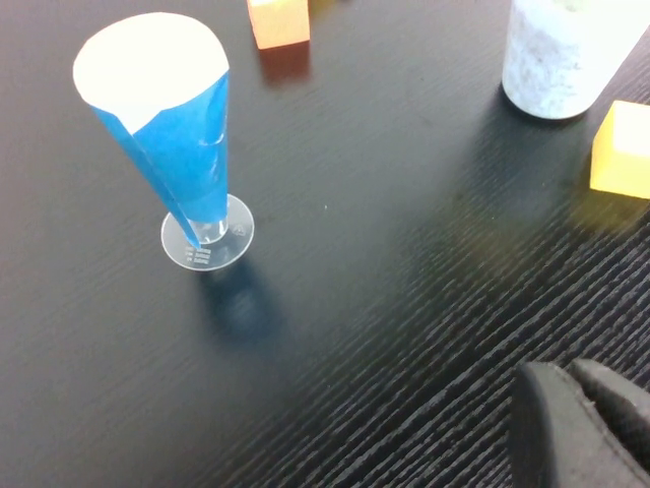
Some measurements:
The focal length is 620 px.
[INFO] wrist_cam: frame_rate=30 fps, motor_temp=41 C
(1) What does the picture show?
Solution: A blue-wrapped cup with a clear round base stands on a dark table with an orange block, a yellow block and a white speckled cup, with part of a dark gripper at the lower right.
(2) Distance of the point at pixel 560,62 relative to pixel 216,279? Answer in centimeters. No need to be exact. Don't use digits.
Solution: twenty-two centimetres
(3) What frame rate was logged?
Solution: 30 fps
(4) Estimate the camera's range to the point at pixel 560,62. Answer in centimeters. No need to be exact. Don't use digits.
Solution: thirty-four centimetres
(5) What's the as-the-crow-flies distance from pixel 237,316 to pixel 54,166? Answer in centimeters. No need to be exact. Don't use digits.
Solution: sixteen centimetres
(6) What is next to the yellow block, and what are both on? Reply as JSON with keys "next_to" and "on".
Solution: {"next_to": "white speckled cup", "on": "dark table"}
(7) What's the depth of pixel 630,444 in this frame? Answer in centimeters. No need to be exact. Don't use digits.
Solution: eight centimetres
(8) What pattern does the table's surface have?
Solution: Fine lines, like wood grain
